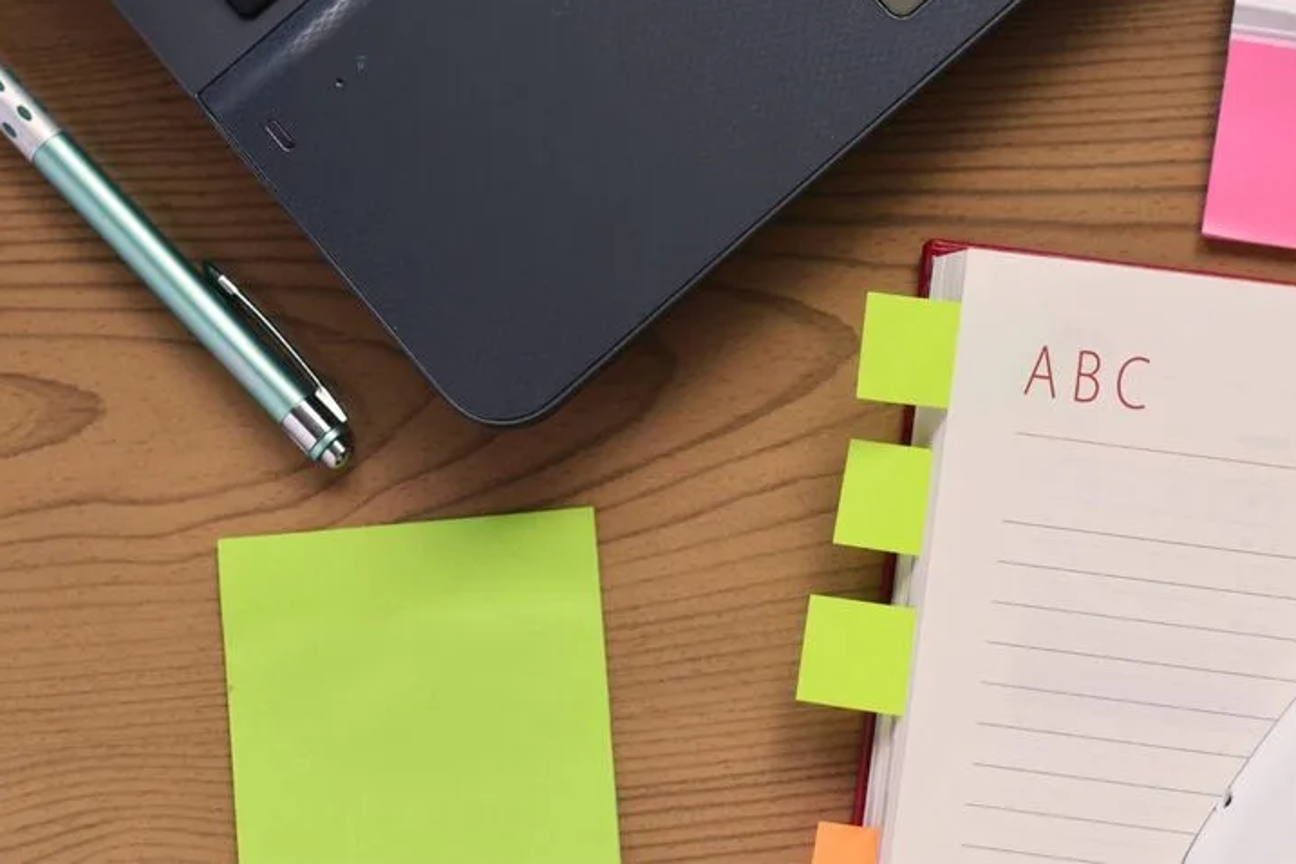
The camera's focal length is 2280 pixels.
Which object is physically larger, the pen barrel at [167, 275] or the pen clip at [273, 337]? -> pen barrel
Planning a pinch grasp on the pen barrel at [167, 275]: how wide is it? Answer in meters. Number only. -> 0.009
Tell me how far into the scene the pink sticky note tab at [1267, 145] sits, measured from the camera. Answer in meters. Number only. -> 0.461
